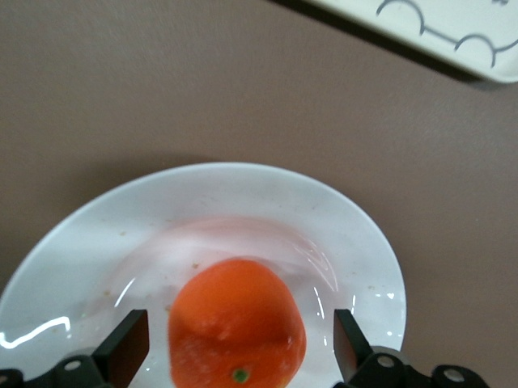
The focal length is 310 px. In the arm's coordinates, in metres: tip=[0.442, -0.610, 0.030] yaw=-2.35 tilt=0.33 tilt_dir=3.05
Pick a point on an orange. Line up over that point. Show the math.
Orange: pixel (238, 323)
Spot straight below the gripper: (241, 315)
Error right in the image: about -0.004 m
Error up in the image: about 0.010 m (measured parallel to the ground, though from here the point appears below the landing spot)
Image right, in the arm's axes = (cos(yaw), sin(yaw)) = (cos(-2.35), sin(-2.35)) = (-0.703, -0.711)
Image up, in the arm's axes = (-sin(yaw), cos(yaw)) = (0.711, -0.703)
Move = error right * image right + error up * image up = -0.004 * (-0.703, -0.711) + 0.010 * (0.711, -0.703) = (0.010, -0.004) m
Goal = tip + move = (0.442, -0.610) + (0.010, -0.004) = (0.452, -0.614) m
Length of the move = sqrt(0.010^2 + (-0.004)^2) = 0.011 m
Already lined up (within 0.02 m)? 0.011 < 0.02, so yes
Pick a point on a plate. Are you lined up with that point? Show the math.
Plate: pixel (243, 194)
Spot straight below the gripper: (241, 315)
Error right in the image: about 0.006 m
Error up in the image: about 0.061 m
Image right, in the arm's axes = (cos(yaw), sin(yaw)) = (cos(-2.35), sin(-2.35)) = (-0.703, -0.711)
Image up, in the arm's axes = (-sin(yaw), cos(yaw)) = (0.711, -0.703)
Move = error right * image right + error up * image up = 0.006 * (-0.703, -0.711) + 0.061 * (0.711, -0.703) = (0.039, -0.047) m
Goal = tip + move = (0.442, -0.610) + (0.039, -0.047) = (0.481, -0.657) m
Length of the move = sqrt(0.039^2 + (-0.047)^2) = 0.061 m
Lined up (within 0.02 m)? 0.061 >= 0.02, so no
